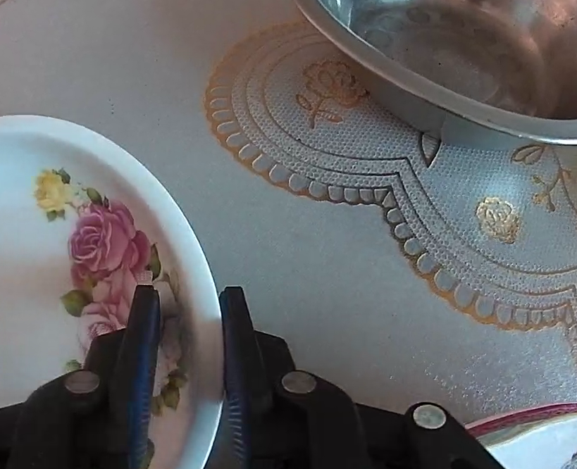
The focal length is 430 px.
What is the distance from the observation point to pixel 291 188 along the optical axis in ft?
0.550

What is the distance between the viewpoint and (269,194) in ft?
0.545

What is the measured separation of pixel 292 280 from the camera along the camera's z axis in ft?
0.499

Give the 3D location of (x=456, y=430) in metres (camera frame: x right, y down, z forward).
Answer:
(0.035, 0.039, 0.075)

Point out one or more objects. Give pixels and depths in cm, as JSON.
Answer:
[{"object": "steel bowl", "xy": [461, 29], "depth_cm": 20.7}, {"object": "patterned table", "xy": [335, 255], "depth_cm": 15.7}]

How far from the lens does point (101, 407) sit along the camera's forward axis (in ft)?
0.232

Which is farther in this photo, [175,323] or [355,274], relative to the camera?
[355,274]

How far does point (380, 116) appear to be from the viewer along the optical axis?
0.184 m

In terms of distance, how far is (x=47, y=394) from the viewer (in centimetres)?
6.9

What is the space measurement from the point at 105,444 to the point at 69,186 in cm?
8.8

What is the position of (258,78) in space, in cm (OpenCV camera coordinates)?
(-1.2, -7.2, 19.2)

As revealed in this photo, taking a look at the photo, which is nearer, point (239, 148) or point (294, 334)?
point (294, 334)

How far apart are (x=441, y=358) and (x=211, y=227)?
9.7 cm

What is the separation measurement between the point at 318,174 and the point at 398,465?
11.8 centimetres

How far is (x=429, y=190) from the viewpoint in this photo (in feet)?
0.556

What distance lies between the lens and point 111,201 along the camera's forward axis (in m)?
0.120

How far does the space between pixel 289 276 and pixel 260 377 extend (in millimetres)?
68

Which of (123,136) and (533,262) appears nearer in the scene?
(533,262)
